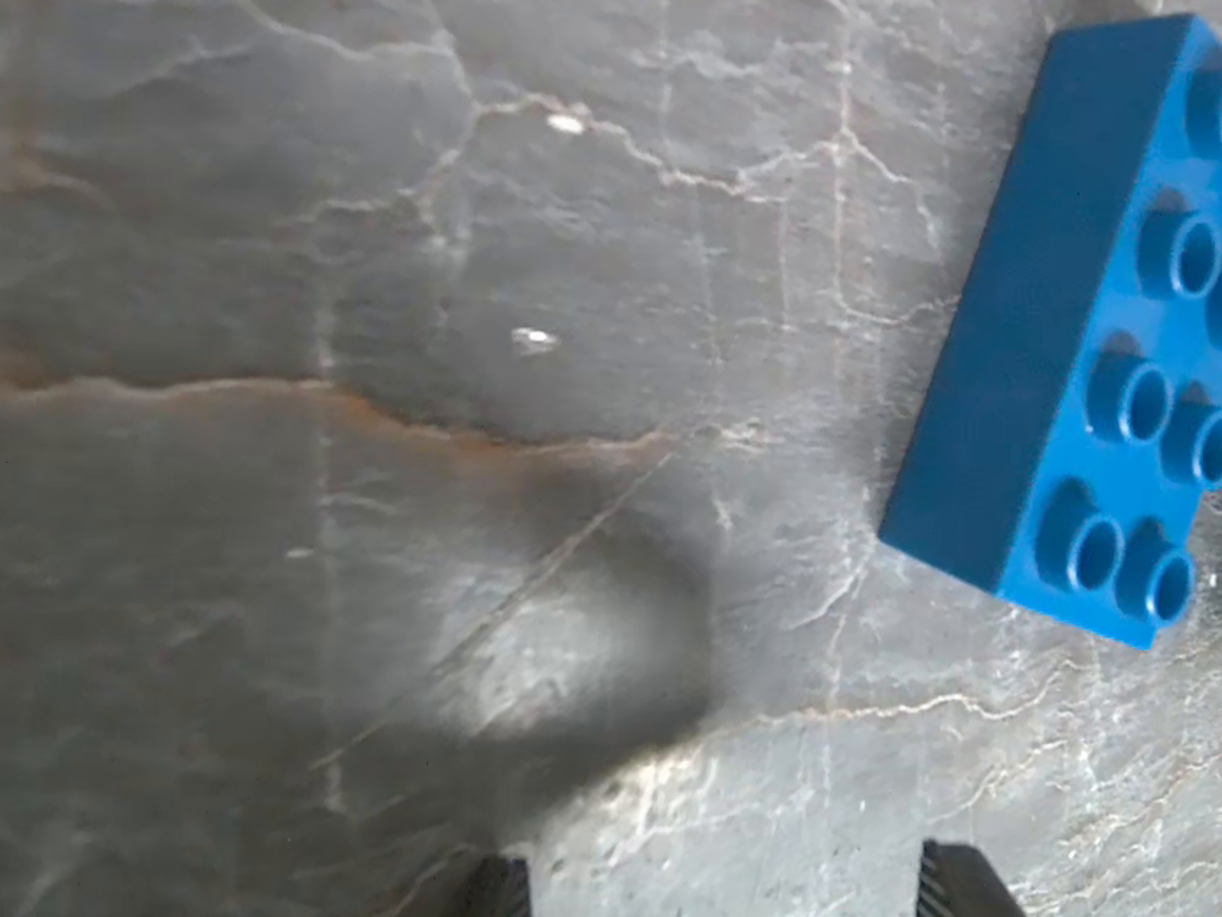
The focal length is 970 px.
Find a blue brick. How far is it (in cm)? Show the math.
Pixel: (1117, 320)
Edges: (1021, 605), (1220, 39)
Span in the image = √((1220 − 1021)² + (605 − 39)²) = 600 px
Real span ≈ 6.3 cm
Depth = focal length × real span / span in the image = 970 × 6.3 / 600 = 10.2 cm
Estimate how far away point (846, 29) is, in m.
0.103
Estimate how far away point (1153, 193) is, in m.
0.107
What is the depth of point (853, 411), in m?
0.112
